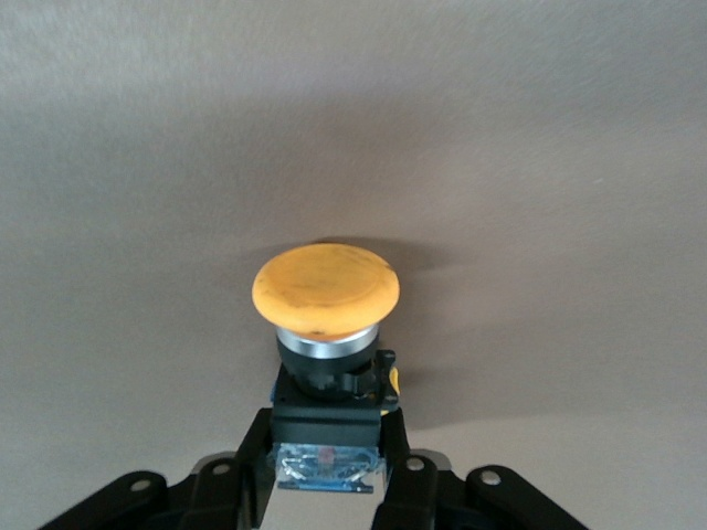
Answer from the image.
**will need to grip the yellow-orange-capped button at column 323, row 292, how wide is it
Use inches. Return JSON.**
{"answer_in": 1.6}

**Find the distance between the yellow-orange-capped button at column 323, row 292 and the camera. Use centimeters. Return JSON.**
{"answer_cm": 11.3}

